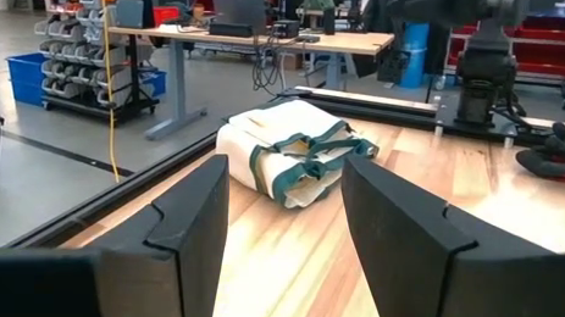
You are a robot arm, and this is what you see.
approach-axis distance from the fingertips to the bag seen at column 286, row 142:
13 inches
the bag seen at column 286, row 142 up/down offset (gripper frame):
down: 6 inches
